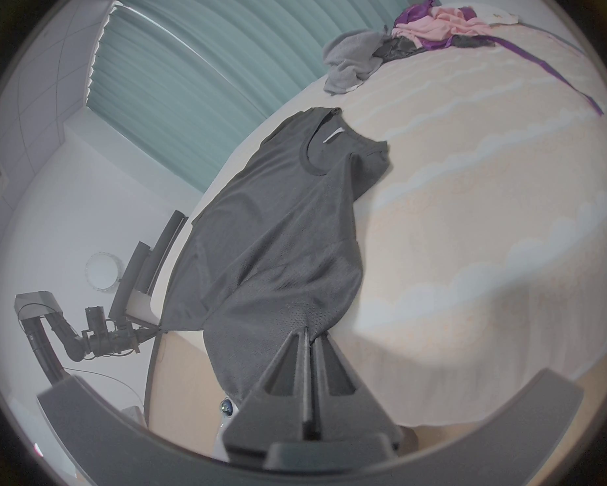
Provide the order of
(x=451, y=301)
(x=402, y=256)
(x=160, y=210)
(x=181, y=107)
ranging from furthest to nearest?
(x=160, y=210)
(x=181, y=107)
(x=402, y=256)
(x=451, y=301)

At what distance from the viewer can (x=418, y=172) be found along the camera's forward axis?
0.338 feet

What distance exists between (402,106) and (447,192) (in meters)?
0.15

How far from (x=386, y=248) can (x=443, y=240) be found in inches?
1.30

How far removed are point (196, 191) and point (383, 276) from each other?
2.99m

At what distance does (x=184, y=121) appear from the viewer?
4.753 feet

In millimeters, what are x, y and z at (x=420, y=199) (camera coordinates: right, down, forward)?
(75, -27, 93)

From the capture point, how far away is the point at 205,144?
1741mm

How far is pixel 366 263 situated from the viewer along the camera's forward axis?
103 millimetres

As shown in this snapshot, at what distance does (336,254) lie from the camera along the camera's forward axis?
11.0cm

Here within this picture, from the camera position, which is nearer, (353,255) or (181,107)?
(353,255)

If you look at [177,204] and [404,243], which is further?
[177,204]

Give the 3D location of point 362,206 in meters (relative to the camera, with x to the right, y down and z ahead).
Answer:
(0.044, -0.027, 0.122)

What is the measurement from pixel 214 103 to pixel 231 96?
0.23 metres

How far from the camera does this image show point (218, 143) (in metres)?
1.74

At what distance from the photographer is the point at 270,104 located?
4.414 feet

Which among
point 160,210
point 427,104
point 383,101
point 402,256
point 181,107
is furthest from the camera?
point 160,210

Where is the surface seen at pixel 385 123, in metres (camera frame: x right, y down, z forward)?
(0.092, -0.135, 0.157)

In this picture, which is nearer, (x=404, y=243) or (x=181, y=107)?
(x=404, y=243)

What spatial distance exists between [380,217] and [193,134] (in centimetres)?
240.8

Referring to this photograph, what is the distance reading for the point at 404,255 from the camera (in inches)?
3.44

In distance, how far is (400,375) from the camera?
0.202 ft
